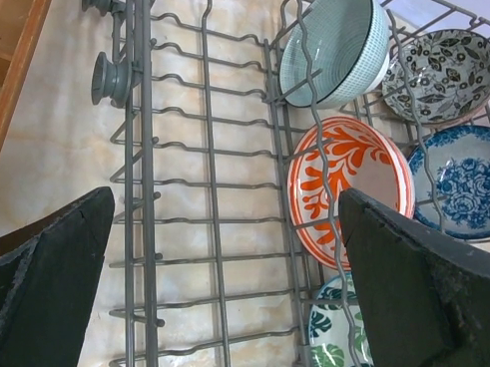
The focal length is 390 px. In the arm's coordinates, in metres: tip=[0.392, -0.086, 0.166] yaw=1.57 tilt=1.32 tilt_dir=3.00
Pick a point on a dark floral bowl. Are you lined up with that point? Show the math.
Dark floral bowl: pixel (452, 65)
Going straight down, the gripper lands at: (125, 251)
Gap right in the image ≈ 0.341 m
Gap up in the image ≈ 0.228 m
Image right, in the arm's axes = (cos(yaw), sin(yaw)) = (cos(1.57), sin(1.57)) = (0.001, 1.000)
Image up, in the arm's axes = (-sin(yaw), cos(yaw)) = (-1.000, 0.001)
Move = gap right × image right + gap up × image up = 0.341 × (0.001, 1.000) + 0.228 × (-1.000, 0.001) = (-0.228, 0.341) m
Goal = tip + move = (0.392, -0.086) + (-0.228, 0.341) = (0.164, 0.255) m
Length of the move = √((-0.228)² + 0.341²) = 0.410 m
Lined up (within 0.02 m)? 0.410 ≥ 0.02, so no
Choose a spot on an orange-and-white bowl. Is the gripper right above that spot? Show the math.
Orange-and-white bowl: pixel (365, 162)
Going straight down, the gripper lands at: (125, 251)
Gap right in the image ≈ 0.173 m
Gap up in the image ≈ 0.076 m
Image right, in the arm's axes = (cos(yaw), sin(yaw)) = (cos(1.57), sin(1.57)) = (0.001, 1.000)
Image up, in the arm's axes = (-sin(yaw), cos(yaw)) = (-1.000, 0.001)
Move = gap right × image right + gap up × image up = 0.173 × (0.001, 1.000) + 0.076 × (-1.000, 0.001) = (-0.076, 0.173) m
Goal = tip + move = (0.392, -0.086) + (-0.076, 0.173) = (0.316, 0.087) m
Length of the move = √((-0.076)² + 0.173²) = 0.189 m
Lined up (within 0.02 m)? 0.189 ≥ 0.02, so no
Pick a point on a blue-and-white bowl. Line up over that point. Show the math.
Blue-and-white bowl: pixel (483, 172)
Going straight down, the gripper lands at: (125, 251)
Gap right in the image ≈ 0.348 m
Gap up in the image ≈ 0.098 m
Image right, in the arm's axes = (cos(yaw), sin(yaw)) = (cos(1.57), sin(1.57)) = (0.001, 1.000)
Image up, in the arm's axes = (-sin(yaw), cos(yaw)) = (-1.000, 0.001)
Move = gap right × image right + gap up × image up = 0.348 × (0.001, 1.000) + 0.098 × (-1.000, 0.001) = (-0.098, 0.348) m
Goal = tip + move = (0.392, -0.086) + (-0.098, 0.348) = (0.294, 0.262) m
Length of the move = √((-0.098)² + 0.348²) = 0.362 m
Lined up before moving (within 0.02 m)? 0.362 ≥ 0.02, so no
